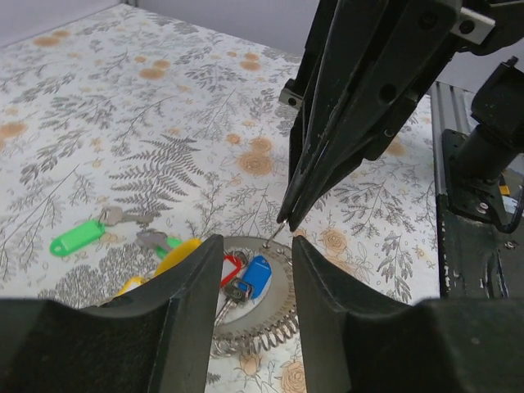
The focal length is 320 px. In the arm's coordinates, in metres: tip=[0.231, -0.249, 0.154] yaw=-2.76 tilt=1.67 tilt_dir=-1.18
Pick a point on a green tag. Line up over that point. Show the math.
Green tag: pixel (83, 235)
Where the gripper would land: (231, 353)
Gap right in the image ≈ -0.145 m
Gap up in the image ≈ 0.096 m
Image right, in the arm's axes = (cos(yaw), sin(yaw)) = (cos(-2.76), sin(-2.76)) = (-0.928, -0.372)
Image up, in the arm's axes = (-sin(yaw), cos(yaw)) = (0.372, -0.928)
Move = gap right × image right + gap up × image up = -0.145 × (-0.928, -0.372) + 0.096 × (0.372, -0.928) = (0.170, -0.035) m
New position = tip + move = (0.231, -0.249) + (0.170, -0.035) = (0.401, -0.284) m
Length of the move = √(0.170² + (-0.035)²) = 0.174 m
Lined up already (within 0.02 m)? 0.174 ≥ 0.02, so no
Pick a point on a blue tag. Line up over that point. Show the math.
Blue tag: pixel (257, 274)
Where the gripper would land: (231, 353)
Gap right in the image ≈ 0.019 m
Gap up in the image ≈ 0.070 m
Image right, in the arm's axes = (cos(yaw), sin(yaw)) = (cos(-2.76), sin(-2.76)) = (-0.928, -0.372)
Image up, in the arm's axes = (-sin(yaw), cos(yaw)) = (0.372, -0.928)
Move = gap right × image right + gap up × image up = 0.019 × (-0.928, -0.372) + 0.070 × (0.372, -0.928) = (0.008, -0.072) m
New position = tip + move = (0.231, -0.249) + (0.008, -0.072) = (0.239, -0.321) m
Length of the move = √(0.008² + (-0.072)²) = 0.072 m
Lined up already (within 0.02 m)? 0.072 ≥ 0.02, so no
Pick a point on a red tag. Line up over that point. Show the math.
Red tag: pixel (232, 266)
Where the gripper would land: (231, 353)
Gap right in the image ≈ -0.005 m
Gap up in the image ≈ 0.076 m
Image right, in the arm's axes = (cos(yaw), sin(yaw)) = (cos(-2.76), sin(-2.76)) = (-0.928, -0.372)
Image up, in the arm's axes = (-sin(yaw), cos(yaw)) = (0.372, -0.928)
Move = gap right × image right + gap up × image up = -0.005 × (-0.928, -0.372) + 0.076 × (0.372, -0.928) = (0.033, -0.069) m
New position = tip + move = (0.231, -0.249) + (0.033, -0.069) = (0.264, -0.318) m
Length of the move = √(0.033² + (-0.069)²) = 0.076 m
Lined up already (within 0.02 m)? 0.076 ≥ 0.02, so no
